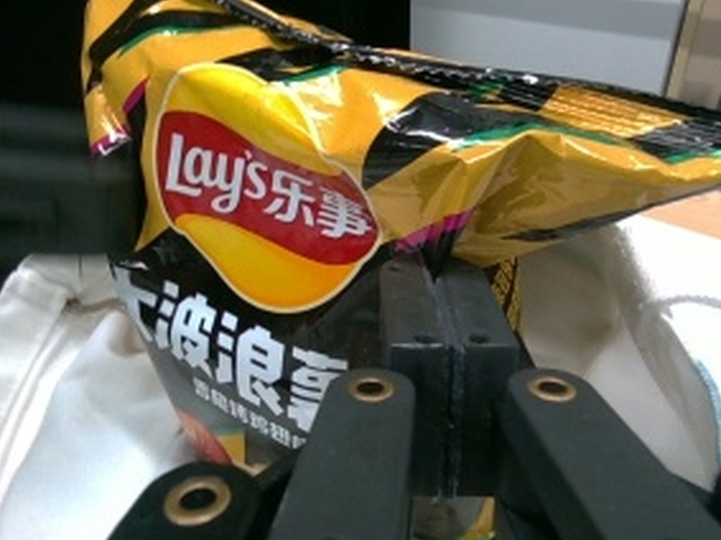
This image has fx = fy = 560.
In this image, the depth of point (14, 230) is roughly 131 mm.
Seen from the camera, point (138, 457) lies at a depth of 203 mm.
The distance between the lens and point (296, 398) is 122 mm.
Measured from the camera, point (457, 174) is 91 mm away.
